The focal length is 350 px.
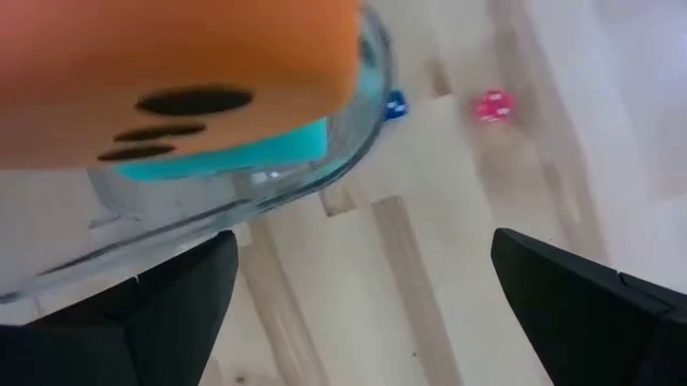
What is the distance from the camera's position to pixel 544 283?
0.278 feet

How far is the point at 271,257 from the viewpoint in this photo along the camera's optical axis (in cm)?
19.8

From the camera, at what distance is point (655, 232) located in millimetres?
195

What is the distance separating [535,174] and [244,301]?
17.9cm

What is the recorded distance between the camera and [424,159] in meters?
0.194

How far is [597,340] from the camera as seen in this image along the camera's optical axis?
0.231 ft

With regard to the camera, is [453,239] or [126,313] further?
[453,239]

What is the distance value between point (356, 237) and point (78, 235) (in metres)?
0.159

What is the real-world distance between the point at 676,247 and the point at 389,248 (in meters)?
0.162

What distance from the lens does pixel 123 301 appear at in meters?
0.065

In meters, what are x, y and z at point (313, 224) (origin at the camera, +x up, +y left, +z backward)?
(-0.017, 0.015, -0.197)

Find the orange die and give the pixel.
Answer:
(172, 64)

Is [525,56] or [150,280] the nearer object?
[150,280]

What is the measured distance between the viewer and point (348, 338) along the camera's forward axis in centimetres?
20.0

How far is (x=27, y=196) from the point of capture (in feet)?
0.649

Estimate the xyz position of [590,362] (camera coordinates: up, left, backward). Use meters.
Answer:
(-0.035, -0.052, -0.072)

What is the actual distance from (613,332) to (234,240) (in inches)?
3.68
